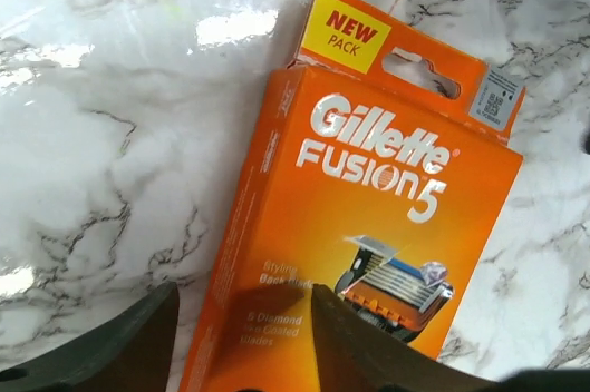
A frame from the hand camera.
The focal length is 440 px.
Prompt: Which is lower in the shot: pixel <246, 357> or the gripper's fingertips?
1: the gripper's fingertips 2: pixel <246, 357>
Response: 2

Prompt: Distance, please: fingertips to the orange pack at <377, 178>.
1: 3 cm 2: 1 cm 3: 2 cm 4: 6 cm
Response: 4

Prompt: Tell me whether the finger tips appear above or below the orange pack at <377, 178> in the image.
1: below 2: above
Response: 1

